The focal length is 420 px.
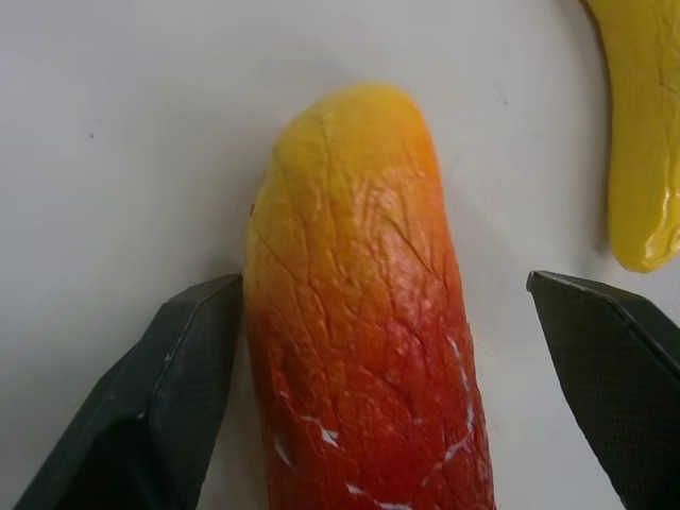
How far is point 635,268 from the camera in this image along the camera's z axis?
0.437 feet

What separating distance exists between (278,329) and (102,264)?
4.6 cm

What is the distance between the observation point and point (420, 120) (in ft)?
0.27

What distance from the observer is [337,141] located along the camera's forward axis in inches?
2.88

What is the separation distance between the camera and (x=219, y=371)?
0.248ft

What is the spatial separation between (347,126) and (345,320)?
3.4cm

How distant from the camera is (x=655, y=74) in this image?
139 mm

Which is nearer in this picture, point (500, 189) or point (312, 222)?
point (312, 222)

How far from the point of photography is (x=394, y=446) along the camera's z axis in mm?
63

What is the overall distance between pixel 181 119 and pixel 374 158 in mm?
50

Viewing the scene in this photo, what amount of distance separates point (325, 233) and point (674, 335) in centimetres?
5.8

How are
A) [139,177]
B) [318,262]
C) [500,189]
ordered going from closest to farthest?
[318,262] < [139,177] < [500,189]

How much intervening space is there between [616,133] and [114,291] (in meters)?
0.16

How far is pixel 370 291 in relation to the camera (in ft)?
0.22

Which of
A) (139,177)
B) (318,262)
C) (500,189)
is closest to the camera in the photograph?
(318,262)

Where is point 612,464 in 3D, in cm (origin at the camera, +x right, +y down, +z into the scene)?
(4.7, 3.6, 7.1)

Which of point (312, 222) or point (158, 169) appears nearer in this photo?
point (312, 222)

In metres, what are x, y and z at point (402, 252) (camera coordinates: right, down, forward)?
(0.011, -0.001, 0.070)

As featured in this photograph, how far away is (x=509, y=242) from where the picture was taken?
0.409 ft

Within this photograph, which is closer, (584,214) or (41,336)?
(41,336)

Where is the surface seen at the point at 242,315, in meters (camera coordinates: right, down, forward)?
(-0.020, 0.012, 0.087)

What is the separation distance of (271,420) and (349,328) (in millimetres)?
21

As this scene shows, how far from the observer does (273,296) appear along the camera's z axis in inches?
2.73
